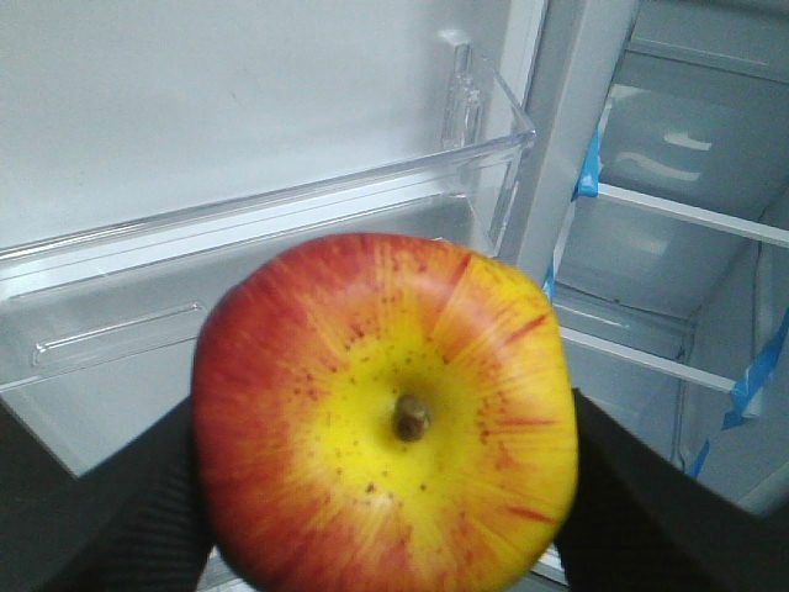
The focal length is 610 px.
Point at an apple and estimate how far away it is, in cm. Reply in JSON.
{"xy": [385, 412], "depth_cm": 9.2}
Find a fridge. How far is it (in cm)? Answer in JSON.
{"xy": [165, 126], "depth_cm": 31.8}
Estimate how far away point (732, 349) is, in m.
0.90
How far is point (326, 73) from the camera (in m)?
0.33
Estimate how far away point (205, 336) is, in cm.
10.0
